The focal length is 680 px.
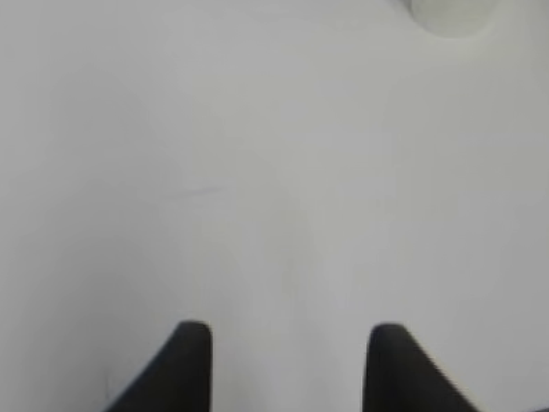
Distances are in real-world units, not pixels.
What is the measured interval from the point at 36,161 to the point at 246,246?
13.5 centimetres

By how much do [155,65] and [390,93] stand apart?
0.487 ft

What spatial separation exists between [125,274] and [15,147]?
10.8 cm

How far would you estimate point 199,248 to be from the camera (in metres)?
0.369

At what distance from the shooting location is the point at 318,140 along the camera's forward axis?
0.399m

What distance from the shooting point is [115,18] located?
1.463 feet

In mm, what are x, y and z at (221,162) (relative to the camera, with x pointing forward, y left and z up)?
(394, 31, 25)

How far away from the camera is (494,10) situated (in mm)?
424

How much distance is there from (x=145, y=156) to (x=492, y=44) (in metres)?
0.229

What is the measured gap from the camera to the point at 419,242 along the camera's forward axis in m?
0.367

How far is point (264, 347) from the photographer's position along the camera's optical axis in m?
0.343

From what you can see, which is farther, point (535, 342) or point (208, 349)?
point (535, 342)

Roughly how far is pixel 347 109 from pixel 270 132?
49mm

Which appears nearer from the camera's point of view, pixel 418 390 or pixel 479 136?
pixel 418 390

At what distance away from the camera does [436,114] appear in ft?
1.330

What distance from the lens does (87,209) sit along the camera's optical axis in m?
0.382

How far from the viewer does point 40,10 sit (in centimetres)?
45.0

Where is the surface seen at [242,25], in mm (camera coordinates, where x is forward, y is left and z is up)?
(442, 21, 118)

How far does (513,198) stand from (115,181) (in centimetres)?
22.4

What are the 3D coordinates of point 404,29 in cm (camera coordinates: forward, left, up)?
(43.8, -8.5, 11.5)

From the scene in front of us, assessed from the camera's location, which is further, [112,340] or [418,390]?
[112,340]
